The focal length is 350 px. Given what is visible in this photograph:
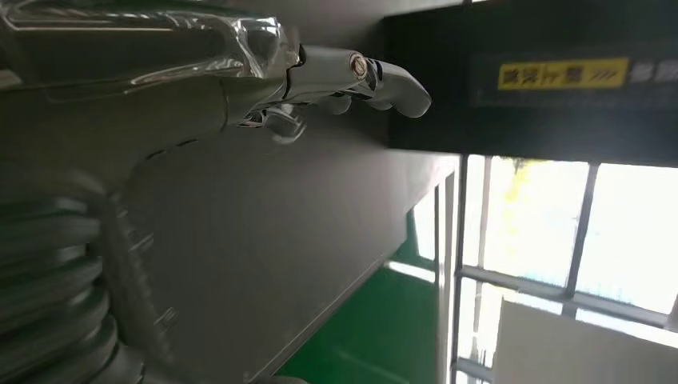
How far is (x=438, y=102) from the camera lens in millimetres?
411
